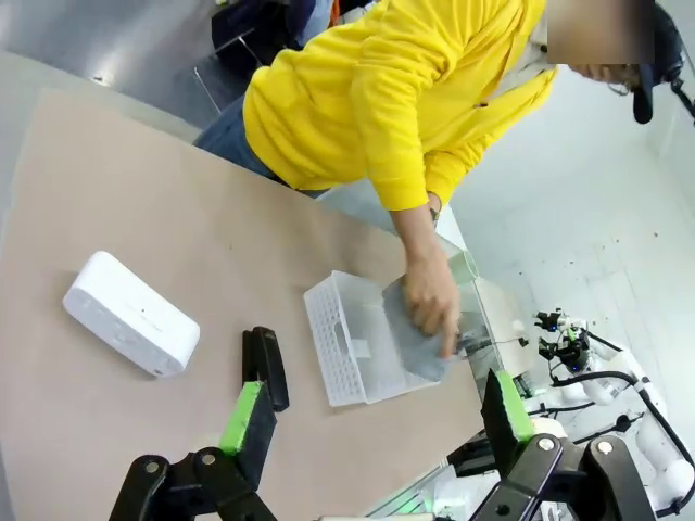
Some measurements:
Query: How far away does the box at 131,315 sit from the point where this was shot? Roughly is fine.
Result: 0.3 m
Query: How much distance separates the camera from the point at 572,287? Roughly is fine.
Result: 3.6 m
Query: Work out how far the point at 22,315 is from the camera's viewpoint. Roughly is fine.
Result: 0.3 m
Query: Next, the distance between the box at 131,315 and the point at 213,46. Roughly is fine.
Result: 2.3 m
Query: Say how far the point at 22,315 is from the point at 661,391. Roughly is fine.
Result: 4.1 m
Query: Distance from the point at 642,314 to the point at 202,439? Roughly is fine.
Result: 3.9 m
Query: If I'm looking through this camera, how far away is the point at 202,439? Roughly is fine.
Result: 0.4 m
